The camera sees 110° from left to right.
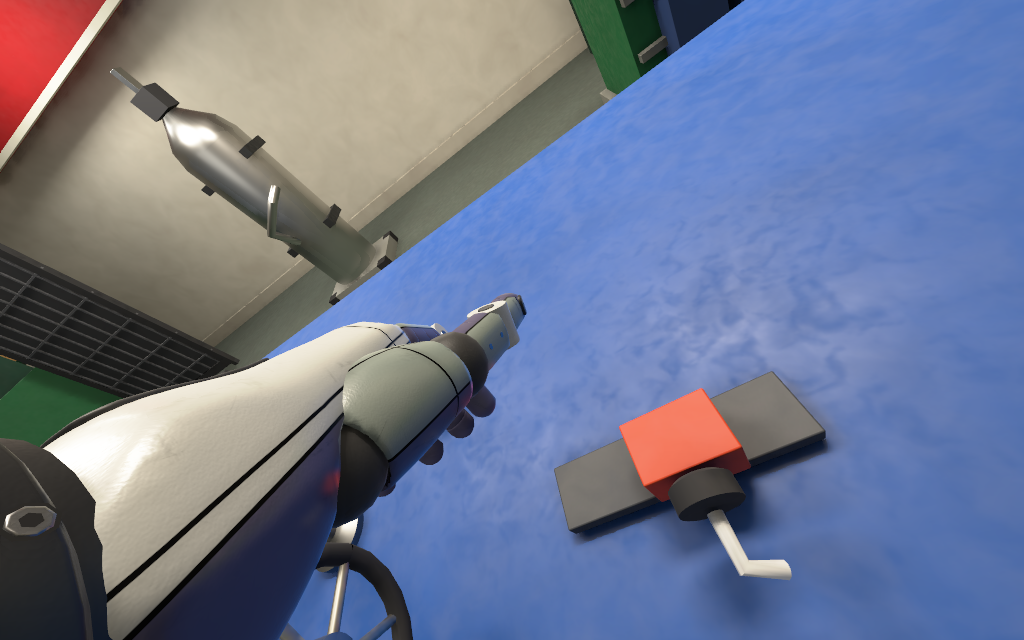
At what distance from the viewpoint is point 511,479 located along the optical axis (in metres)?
0.484

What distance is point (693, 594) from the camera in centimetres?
31.8

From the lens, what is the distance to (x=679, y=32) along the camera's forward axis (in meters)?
1.621

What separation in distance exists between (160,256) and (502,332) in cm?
680.3

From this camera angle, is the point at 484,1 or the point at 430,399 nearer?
the point at 430,399

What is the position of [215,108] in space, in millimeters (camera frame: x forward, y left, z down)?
(3954, 3223, -2299)

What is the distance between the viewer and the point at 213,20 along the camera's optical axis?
350.3cm

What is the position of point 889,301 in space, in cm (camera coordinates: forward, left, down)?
(36.1, -37.5, -1.8)

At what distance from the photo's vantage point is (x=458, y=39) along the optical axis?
3885 mm

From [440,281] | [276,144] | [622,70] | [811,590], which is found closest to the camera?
[811,590]

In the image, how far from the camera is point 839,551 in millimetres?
285

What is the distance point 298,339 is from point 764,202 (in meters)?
1.368

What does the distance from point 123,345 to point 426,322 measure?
3327 millimetres

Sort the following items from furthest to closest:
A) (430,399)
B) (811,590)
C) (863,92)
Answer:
1. (863,92)
2. (811,590)
3. (430,399)

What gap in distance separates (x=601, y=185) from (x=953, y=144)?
47.9cm

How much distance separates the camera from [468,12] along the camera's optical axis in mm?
3752

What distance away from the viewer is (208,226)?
15.620 ft

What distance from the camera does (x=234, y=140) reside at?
9.101 feet

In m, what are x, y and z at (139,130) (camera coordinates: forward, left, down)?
(3.979, 4.074, -2.073)

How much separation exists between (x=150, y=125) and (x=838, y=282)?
5.959m

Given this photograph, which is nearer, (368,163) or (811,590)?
(811,590)

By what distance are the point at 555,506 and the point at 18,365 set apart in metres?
4.975
